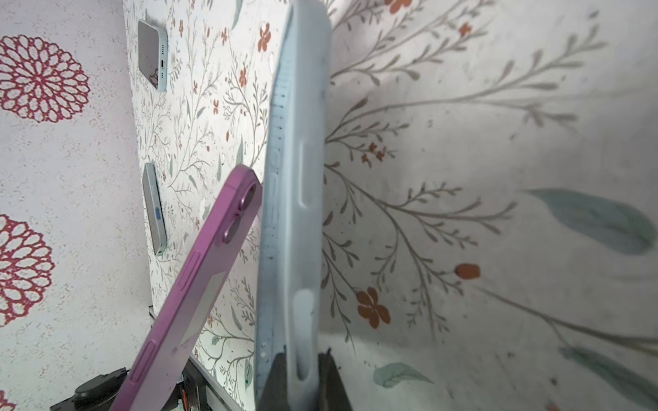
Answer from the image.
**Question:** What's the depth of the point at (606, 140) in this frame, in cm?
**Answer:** 7.7

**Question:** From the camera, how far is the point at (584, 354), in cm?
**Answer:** 8.1

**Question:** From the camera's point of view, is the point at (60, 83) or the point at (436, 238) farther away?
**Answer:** point at (60, 83)

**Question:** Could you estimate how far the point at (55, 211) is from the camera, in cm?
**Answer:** 54.6

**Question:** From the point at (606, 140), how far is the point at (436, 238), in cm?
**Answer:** 5.1

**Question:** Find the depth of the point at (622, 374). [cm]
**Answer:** 7.6

